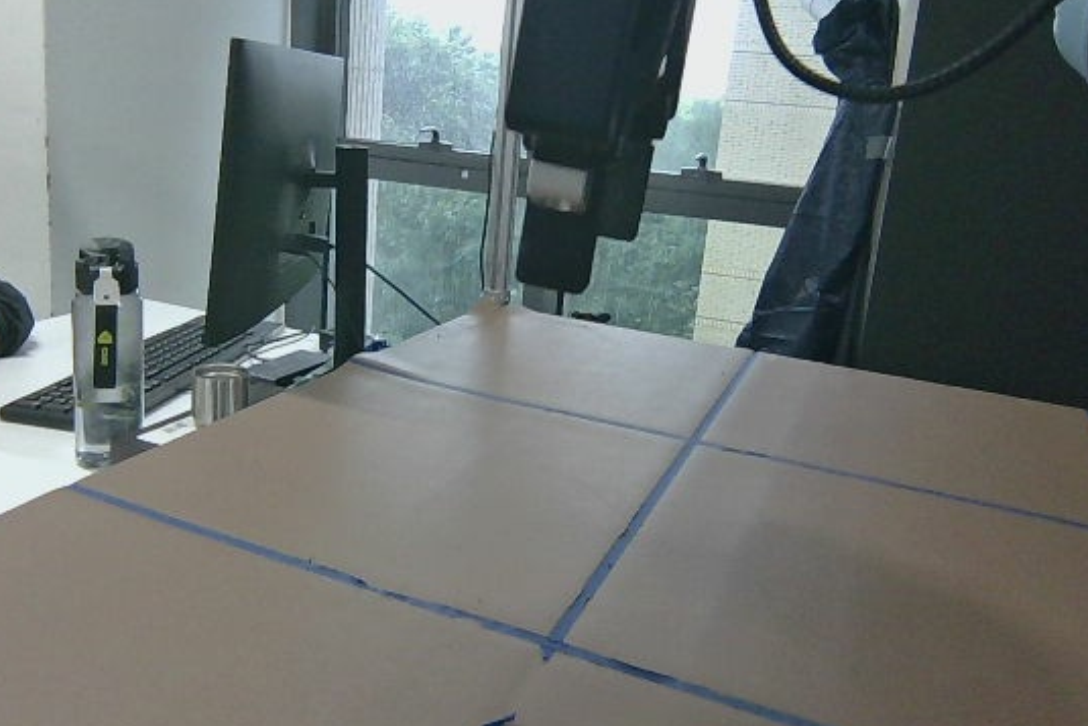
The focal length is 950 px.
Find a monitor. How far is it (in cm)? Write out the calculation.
Pixel: (283, 108)
Edges: (265, 316), (289, 49)
Size in pixels = sqrt((289 - 265)**2 + (316 - 49)**2) = 268 px
Actual size ~ 31.8 cm
Depth = focal length * actual size / size in pixels = 950 * 31.8 / 268 = 112.7 cm
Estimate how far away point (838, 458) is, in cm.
92.1
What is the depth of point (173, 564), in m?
0.62
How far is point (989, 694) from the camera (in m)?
0.55
